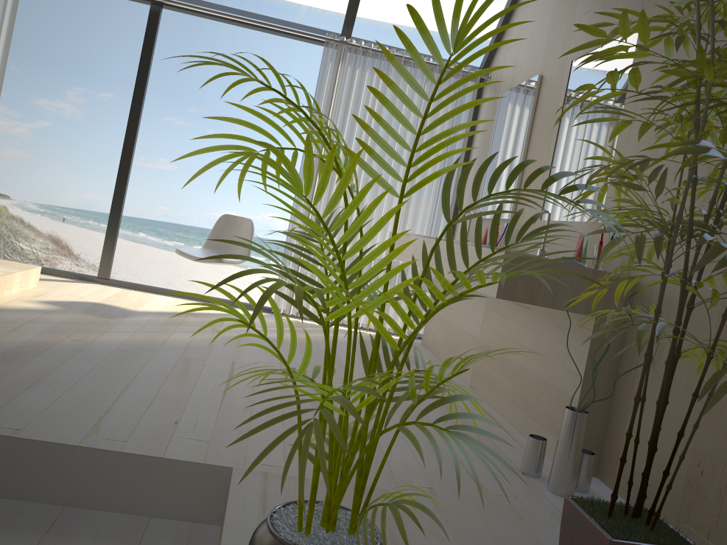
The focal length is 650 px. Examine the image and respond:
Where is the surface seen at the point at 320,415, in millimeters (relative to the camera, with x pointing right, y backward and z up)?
(-79, -1204, -260)

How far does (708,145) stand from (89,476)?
1747 millimetres

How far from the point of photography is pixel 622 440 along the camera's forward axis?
2.40 metres

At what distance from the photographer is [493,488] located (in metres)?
2.18

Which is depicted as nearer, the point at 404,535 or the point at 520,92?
the point at 404,535

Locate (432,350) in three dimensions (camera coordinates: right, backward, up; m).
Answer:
(0.47, -4.56, -0.54)

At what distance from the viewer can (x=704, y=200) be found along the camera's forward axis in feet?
7.06

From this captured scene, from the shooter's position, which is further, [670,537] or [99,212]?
[99,212]

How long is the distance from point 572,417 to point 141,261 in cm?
1353

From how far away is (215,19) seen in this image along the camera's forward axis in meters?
4.68

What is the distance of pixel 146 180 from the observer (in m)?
14.3

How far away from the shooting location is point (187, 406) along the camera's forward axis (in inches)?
94.0

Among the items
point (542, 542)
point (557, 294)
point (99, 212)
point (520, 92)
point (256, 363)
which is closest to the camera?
point (542, 542)

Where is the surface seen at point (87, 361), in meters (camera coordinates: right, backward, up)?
(-1.13, -2.70, -0.36)

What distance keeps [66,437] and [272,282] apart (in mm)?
13230

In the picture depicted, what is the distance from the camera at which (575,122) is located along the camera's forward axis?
323 centimetres

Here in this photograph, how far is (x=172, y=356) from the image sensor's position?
10.1ft

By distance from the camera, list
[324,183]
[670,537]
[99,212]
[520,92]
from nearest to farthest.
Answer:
[324,183] < [670,537] < [520,92] < [99,212]

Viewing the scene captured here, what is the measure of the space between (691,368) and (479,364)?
1.57 metres

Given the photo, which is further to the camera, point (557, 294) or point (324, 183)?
point (557, 294)

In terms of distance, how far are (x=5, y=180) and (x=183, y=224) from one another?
3620 mm

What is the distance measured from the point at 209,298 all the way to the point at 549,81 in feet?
10.1

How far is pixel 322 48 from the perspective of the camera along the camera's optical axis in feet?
48.3
